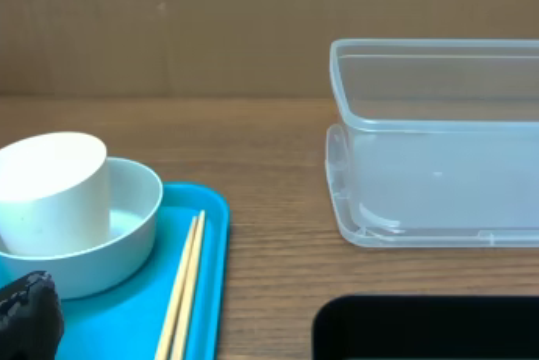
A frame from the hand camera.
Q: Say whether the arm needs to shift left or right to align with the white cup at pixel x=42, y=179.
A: left
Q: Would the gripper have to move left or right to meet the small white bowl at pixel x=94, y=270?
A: left
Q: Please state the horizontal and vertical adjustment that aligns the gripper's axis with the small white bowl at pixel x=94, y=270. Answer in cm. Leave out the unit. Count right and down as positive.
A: (-13.3, 15.3)
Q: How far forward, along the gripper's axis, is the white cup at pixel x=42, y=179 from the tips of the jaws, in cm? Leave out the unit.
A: 19.5
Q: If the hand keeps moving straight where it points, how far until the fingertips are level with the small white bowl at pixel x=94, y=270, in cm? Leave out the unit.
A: 17.9
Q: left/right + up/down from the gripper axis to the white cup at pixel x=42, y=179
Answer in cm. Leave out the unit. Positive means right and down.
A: (-16.1, 9.6)
